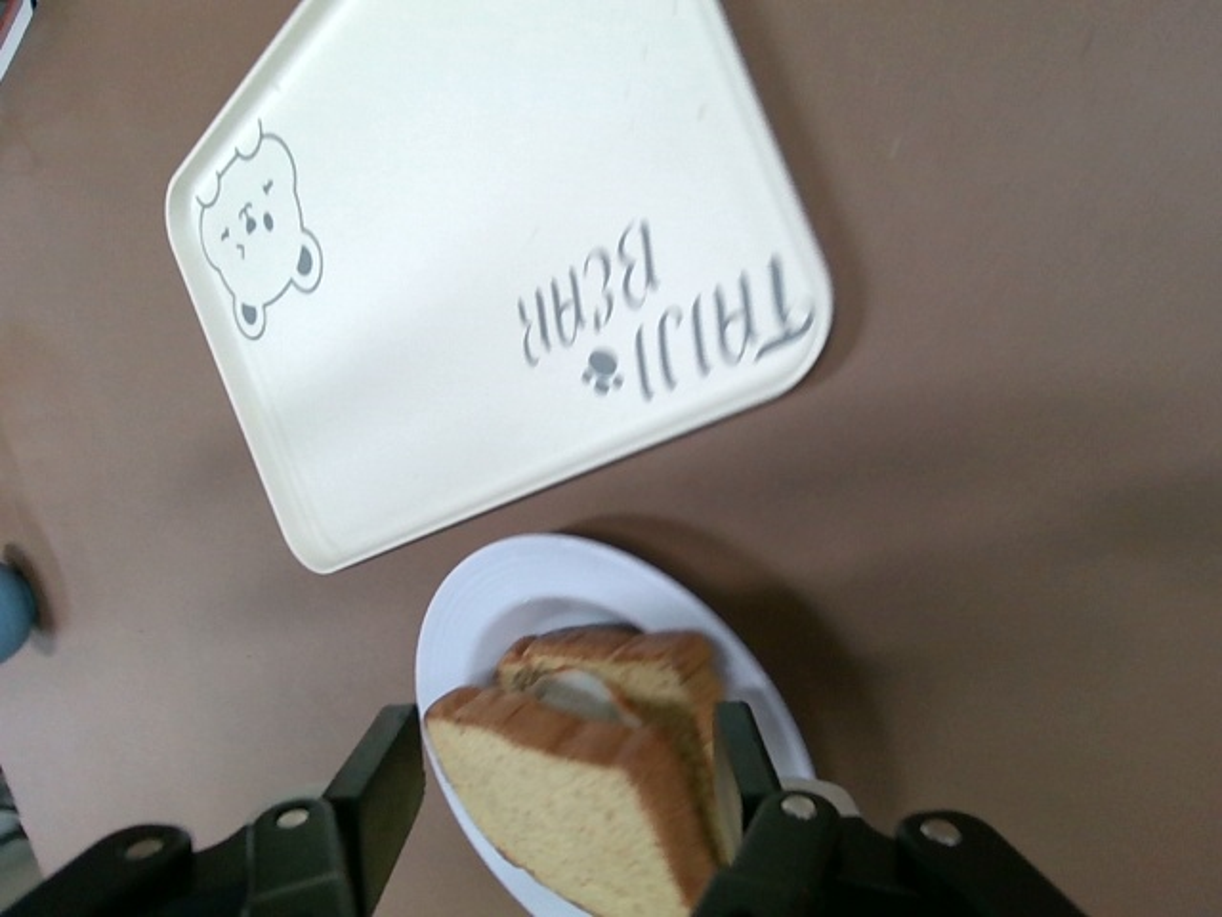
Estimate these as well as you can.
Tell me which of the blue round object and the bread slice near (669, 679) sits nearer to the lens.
I'd say the bread slice.
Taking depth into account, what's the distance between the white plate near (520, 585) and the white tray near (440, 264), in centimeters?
Straight line: 16.1 cm.
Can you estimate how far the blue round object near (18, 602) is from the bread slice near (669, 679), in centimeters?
The distance is about 82.0 cm.
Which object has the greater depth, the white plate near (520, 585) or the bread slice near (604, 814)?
I think the white plate.
